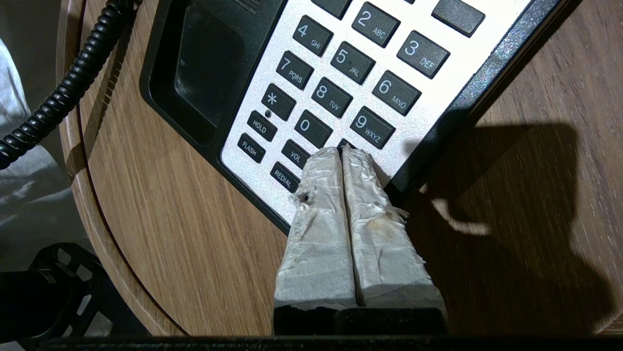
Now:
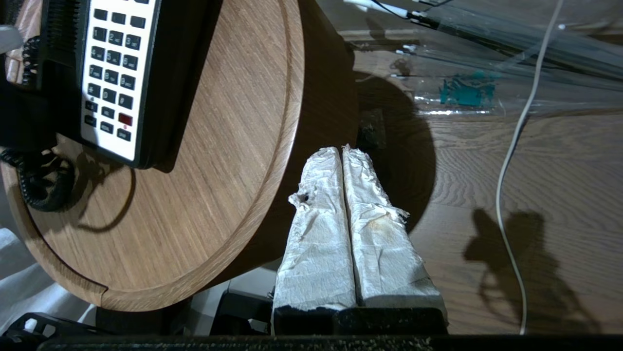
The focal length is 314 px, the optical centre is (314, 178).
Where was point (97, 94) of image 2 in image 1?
[282, 113]
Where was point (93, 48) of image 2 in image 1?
[305, 20]
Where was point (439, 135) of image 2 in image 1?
hidden
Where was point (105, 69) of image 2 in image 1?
[321, 76]
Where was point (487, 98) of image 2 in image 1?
out of view
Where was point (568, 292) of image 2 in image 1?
out of view
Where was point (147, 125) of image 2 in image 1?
hidden
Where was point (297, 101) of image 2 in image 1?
out of view
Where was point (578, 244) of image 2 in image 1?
out of view
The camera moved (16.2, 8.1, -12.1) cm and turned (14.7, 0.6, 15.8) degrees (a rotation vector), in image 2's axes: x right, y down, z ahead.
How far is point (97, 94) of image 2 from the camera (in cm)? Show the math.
In image 1: (282, 113)
Lens distortion: small
With the camera's turn undone = (282, 113) rotated by (-14.7, -0.6, -15.8) degrees = (274, 205)
Disparity in x = 274 − 97 = 177 px
Pixels from centre = 274 − 314 = -40 px
Depth = (focal length × move right − pixels from centre × move ahead) ÷ disparity = (314 × 16.2 − (-40) × (-12.1)) ÷ 177 = (5086.8 − 484) ÷ 177 = 4602.8 ÷ 177 = 26.0 cm
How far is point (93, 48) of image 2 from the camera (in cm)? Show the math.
In image 1: (305, 20)
Lens distortion: small
With the camera's turn undone = (305, 20) rotated by (-14.7, -0.6, -15.8) degrees = (274, 118)
Disparity in x = 274 − 93 = 181 px
Pixels from centre = 274 − 314 = -40 px
Depth = (focal length × move right − pixels from centre × move ahead) ÷ disparity = (314 × 16.2 − (-40) × (-12.1)) ÷ 181 = (5086.8 − 484) ÷ 181 = 4602.8 ÷ 181 = 25.4 cm
